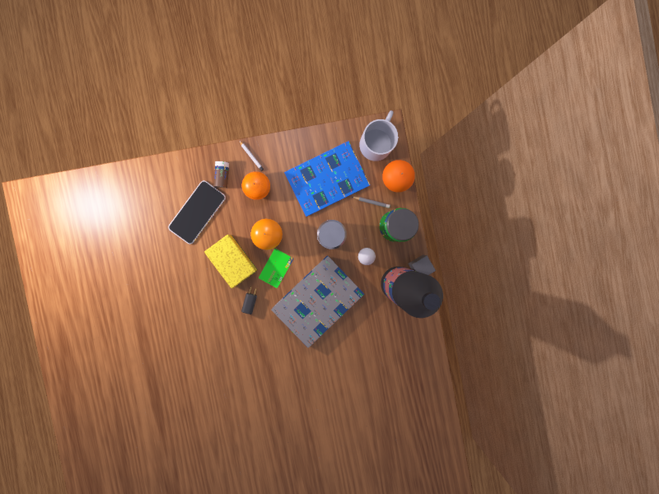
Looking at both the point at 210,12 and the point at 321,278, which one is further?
the point at 210,12

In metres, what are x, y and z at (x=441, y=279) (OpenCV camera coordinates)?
(0.517, 0.150, 1.924)

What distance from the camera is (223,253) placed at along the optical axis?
3.301 feet

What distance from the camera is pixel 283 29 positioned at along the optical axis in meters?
1.881

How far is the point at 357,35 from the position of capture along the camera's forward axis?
189.2cm

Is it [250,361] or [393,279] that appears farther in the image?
[250,361]

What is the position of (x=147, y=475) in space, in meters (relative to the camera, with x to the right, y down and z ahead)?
(-0.455, 0.572, 1.048)

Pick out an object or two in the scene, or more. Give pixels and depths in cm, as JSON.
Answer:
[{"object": "phone", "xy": [197, 212], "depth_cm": 103.2}, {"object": "can", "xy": [331, 234], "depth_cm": 93.0}, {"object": "jar", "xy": [399, 225], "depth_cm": 94.8}, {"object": "ball", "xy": [366, 256], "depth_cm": 101.3}]

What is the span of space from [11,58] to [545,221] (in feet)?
7.320

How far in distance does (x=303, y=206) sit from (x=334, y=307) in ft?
0.860

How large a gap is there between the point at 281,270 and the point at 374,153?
364 millimetres

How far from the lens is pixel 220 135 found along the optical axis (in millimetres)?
1880

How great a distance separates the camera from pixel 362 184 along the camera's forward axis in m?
1.042

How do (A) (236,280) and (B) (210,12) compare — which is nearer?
(A) (236,280)

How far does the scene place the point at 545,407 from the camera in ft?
3.825

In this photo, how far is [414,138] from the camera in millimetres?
1909

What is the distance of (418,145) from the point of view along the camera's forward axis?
1910 mm

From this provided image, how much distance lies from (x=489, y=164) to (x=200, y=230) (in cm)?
83.3
